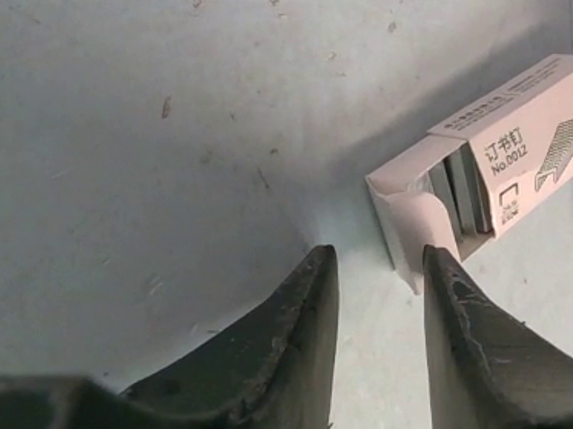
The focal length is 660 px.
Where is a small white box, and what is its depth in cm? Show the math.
Pixel: (536, 128)
Endpoints: (458, 112), (529, 211)
Apparent size = sqrt((529 - 458)**2 + (211 - 112)**2) = 122 px
Real size ~ 3.1 cm
Depth = focal length * real size / apparent size = 660 * 3.1 / 122 = 16.8 cm
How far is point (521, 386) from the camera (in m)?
0.07
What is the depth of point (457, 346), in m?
0.09
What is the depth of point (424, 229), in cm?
15.0
